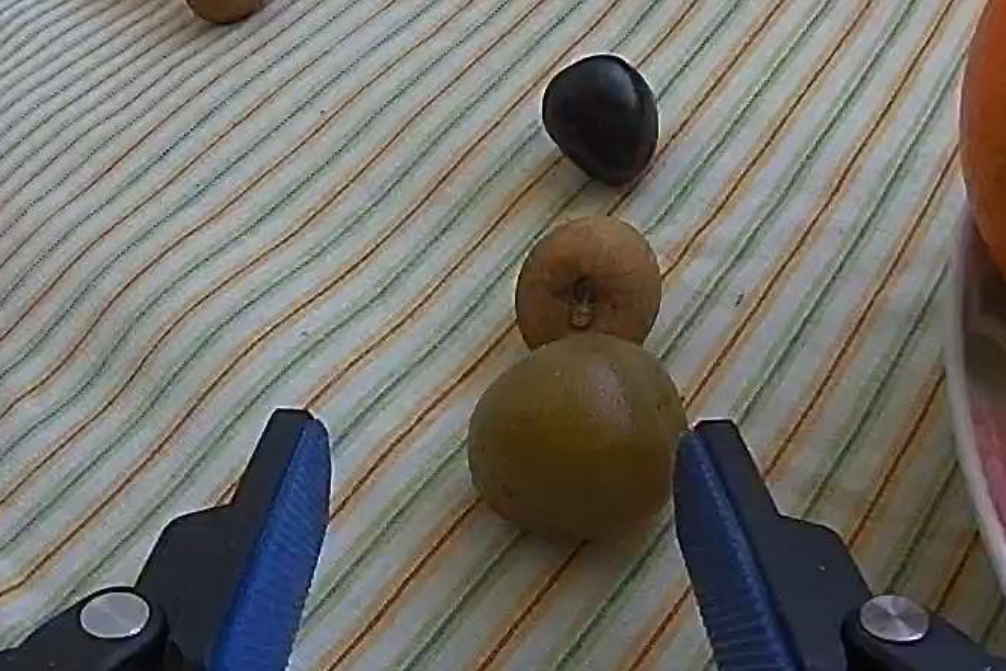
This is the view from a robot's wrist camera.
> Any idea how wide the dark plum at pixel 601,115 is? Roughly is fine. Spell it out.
Twenty-six millimetres
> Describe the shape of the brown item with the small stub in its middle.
Round
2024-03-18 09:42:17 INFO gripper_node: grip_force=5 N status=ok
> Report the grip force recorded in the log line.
5 N
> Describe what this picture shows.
A gripper with two blue-padded jaws is positioned around a greenish-brown round fruit on a striped cloth, with a smaller brown fruit and a dark, glossy one beyond it and part of a plate and an orange object at the right edge.
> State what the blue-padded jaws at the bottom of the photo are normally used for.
Gripping and picking up objects
